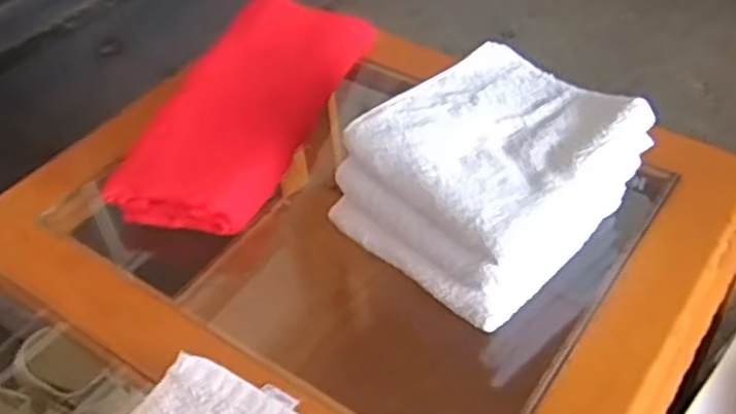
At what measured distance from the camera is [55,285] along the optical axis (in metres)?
0.61

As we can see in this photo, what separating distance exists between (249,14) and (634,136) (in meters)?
0.41

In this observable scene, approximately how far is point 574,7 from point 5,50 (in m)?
1.06

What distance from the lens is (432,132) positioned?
0.59 meters

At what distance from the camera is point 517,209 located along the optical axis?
1.744 feet

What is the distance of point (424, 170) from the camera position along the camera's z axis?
55.9 cm

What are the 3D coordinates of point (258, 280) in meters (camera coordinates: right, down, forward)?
(-0.142, 0.096, 1.010)

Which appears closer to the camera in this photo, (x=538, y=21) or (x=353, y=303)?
(x=353, y=303)

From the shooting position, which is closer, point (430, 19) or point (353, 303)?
point (353, 303)

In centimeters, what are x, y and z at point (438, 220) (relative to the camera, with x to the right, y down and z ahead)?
(5.1, 1.0, 55.9)

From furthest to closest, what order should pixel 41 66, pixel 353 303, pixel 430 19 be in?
pixel 430 19 → pixel 41 66 → pixel 353 303

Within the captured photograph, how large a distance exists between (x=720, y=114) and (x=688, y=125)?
6.7 centimetres

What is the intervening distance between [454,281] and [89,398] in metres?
0.51

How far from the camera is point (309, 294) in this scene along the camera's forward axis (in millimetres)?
1001

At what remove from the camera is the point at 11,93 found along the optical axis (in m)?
1.29

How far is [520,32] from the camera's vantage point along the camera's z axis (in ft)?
5.35

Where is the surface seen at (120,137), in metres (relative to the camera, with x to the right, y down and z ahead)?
(-0.230, -0.065, 0.722)

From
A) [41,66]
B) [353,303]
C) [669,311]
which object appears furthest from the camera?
[41,66]

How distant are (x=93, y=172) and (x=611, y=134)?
0.46 m

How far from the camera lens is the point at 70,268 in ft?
2.06

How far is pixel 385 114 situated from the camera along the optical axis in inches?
23.57

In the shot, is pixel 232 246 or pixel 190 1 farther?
pixel 190 1

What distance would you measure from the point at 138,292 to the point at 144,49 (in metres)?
1.03
